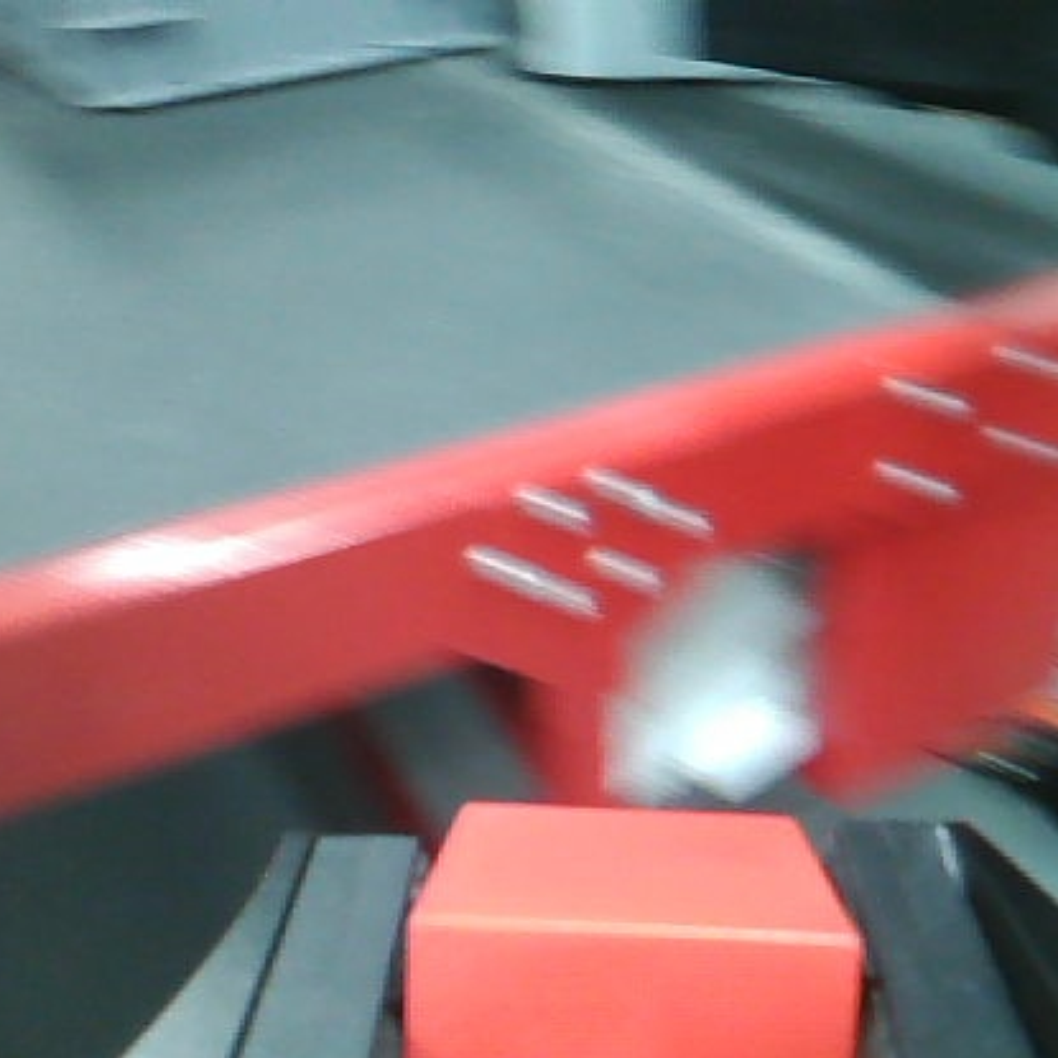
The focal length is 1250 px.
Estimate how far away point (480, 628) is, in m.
0.644
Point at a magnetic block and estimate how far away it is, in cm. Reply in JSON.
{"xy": [636, 1008], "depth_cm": 9.1}
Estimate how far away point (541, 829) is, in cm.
10.7
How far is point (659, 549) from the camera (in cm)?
68.3
